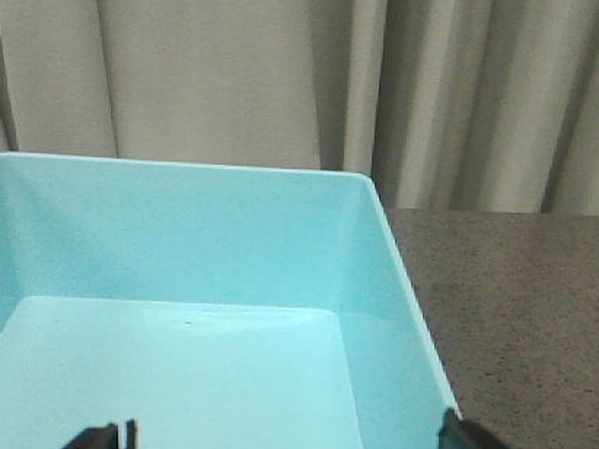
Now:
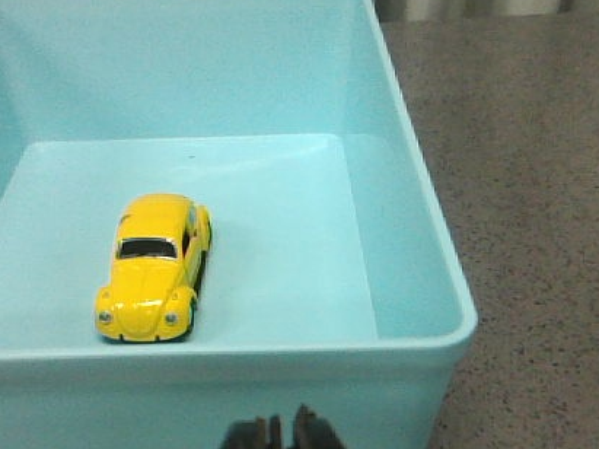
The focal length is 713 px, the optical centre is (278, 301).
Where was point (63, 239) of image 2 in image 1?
[47, 400]
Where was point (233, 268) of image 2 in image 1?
[223, 447]
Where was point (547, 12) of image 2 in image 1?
[531, 211]
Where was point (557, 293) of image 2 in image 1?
out of view
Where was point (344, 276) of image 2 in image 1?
out of view
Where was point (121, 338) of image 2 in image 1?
out of view
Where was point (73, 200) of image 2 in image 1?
[62, 358]
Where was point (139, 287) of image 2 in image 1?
out of view
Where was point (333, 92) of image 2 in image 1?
[331, 273]
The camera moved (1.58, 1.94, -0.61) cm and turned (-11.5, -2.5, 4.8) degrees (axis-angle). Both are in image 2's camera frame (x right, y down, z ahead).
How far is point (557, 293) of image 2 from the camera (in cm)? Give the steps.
Match in image 1: out of view, so can't triangulate
Estimated depth ≈ 37.6 cm
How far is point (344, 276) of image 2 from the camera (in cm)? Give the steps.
Match in image 1: out of view, so can't triangulate
Estimated depth ≈ 38.9 cm
